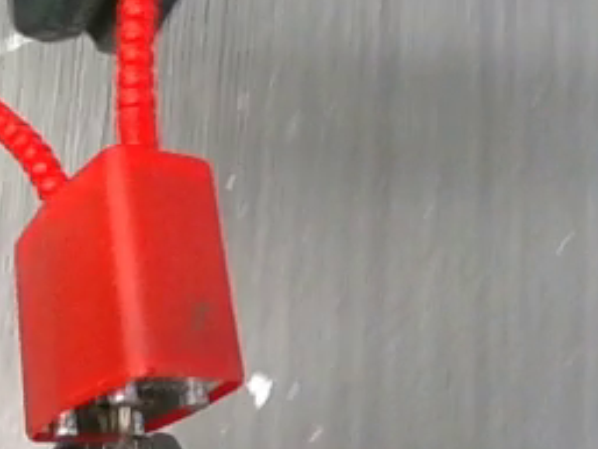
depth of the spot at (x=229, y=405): 35 cm
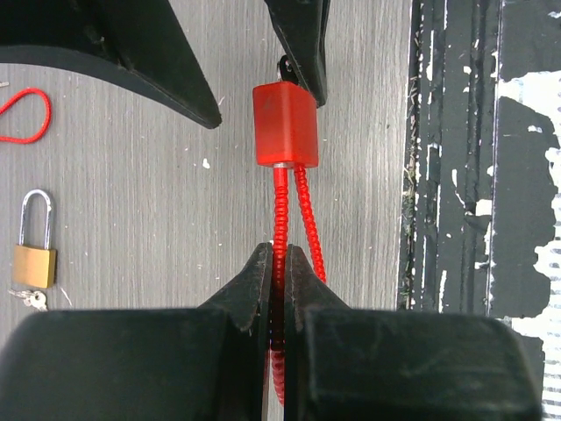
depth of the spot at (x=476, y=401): 3 cm
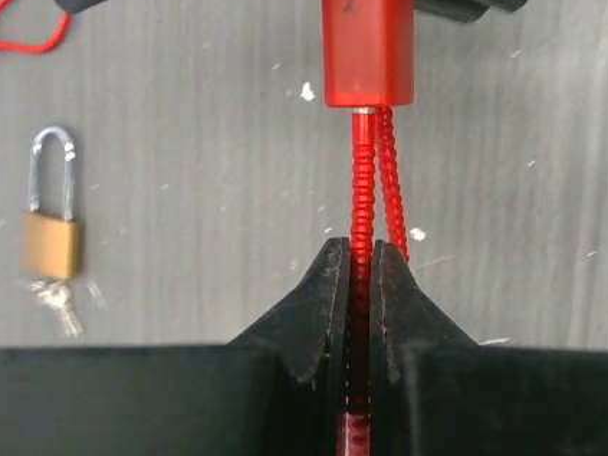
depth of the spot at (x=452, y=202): 30 cm
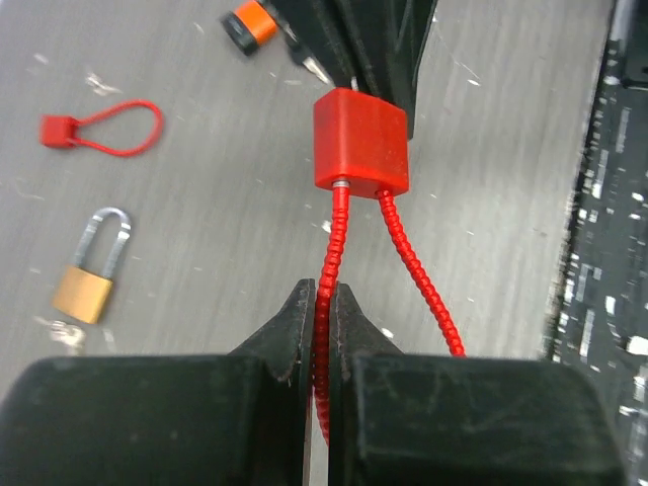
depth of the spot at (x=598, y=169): 32 cm
